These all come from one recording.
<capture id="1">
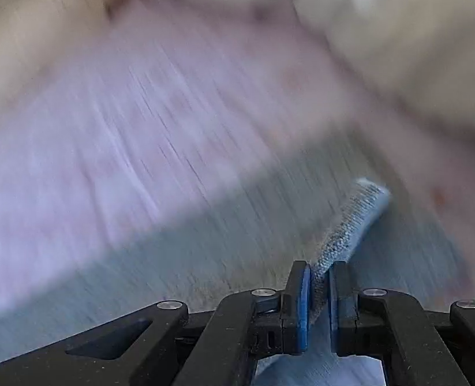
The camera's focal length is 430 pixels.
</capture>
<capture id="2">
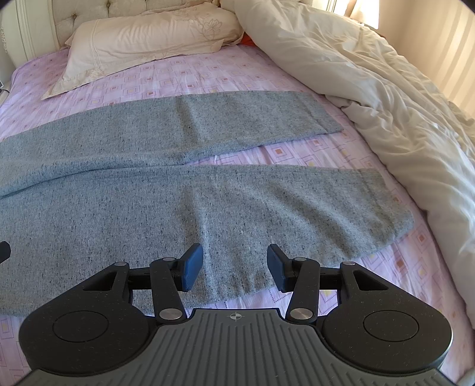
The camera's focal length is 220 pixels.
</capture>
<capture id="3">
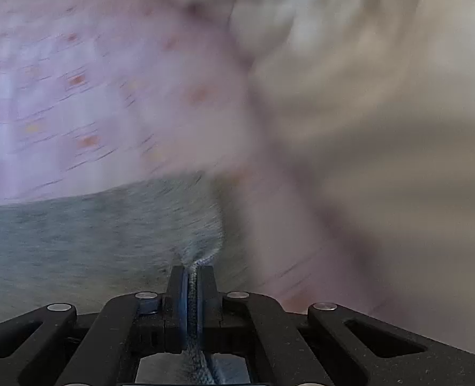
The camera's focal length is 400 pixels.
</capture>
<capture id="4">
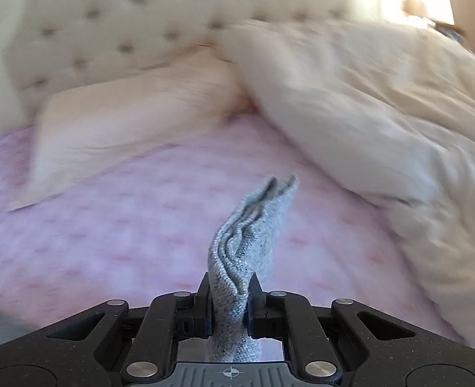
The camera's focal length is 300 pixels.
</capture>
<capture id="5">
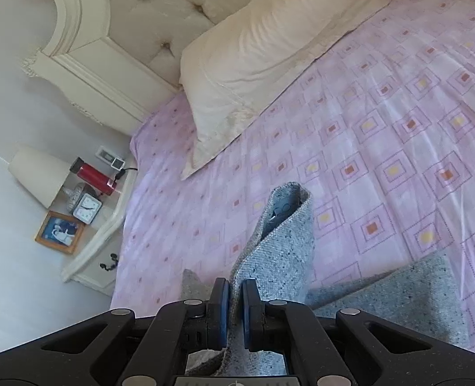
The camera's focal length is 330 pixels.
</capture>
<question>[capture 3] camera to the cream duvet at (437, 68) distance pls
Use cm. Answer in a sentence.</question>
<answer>The distance between the camera and the cream duvet at (437, 68) comes out to 14.1 cm.</answer>
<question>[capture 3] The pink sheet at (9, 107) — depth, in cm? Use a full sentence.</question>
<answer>The pink sheet at (9, 107) appears at a camera distance of 27.4 cm.</answer>
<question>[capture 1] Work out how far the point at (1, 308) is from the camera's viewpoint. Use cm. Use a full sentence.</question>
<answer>The estimated depth of the point at (1, 308) from the camera is 32.1 cm.</answer>
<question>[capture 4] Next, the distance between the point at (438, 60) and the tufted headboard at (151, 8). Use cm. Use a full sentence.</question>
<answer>The distance of the point at (438, 60) from the tufted headboard at (151, 8) is about 83.7 cm.</answer>
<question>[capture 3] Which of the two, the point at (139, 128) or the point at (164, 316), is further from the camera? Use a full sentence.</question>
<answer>Comparing how far the point at (139, 128) and the point at (164, 316) are from the camera, the farther is the point at (139, 128).</answer>
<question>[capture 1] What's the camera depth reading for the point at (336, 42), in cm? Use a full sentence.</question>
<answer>From the look of it, the point at (336, 42) is 28.4 cm from the camera.</answer>
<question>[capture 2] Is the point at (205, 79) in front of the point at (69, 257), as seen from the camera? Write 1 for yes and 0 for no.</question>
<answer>0</answer>
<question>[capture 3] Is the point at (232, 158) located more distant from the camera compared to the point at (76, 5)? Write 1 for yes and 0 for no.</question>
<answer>0</answer>
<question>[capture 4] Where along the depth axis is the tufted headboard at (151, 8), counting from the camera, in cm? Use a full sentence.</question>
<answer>The tufted headboard at (151, 8) is at a depth of 78.8 cm.</answer>
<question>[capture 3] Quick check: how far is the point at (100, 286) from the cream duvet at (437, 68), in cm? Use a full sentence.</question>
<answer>The point at (100, 286) and the cream duvet at (437, 68) are 15.9 cm apart.</answer>
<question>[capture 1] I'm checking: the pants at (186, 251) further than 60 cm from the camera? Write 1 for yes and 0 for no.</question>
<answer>0</answer>
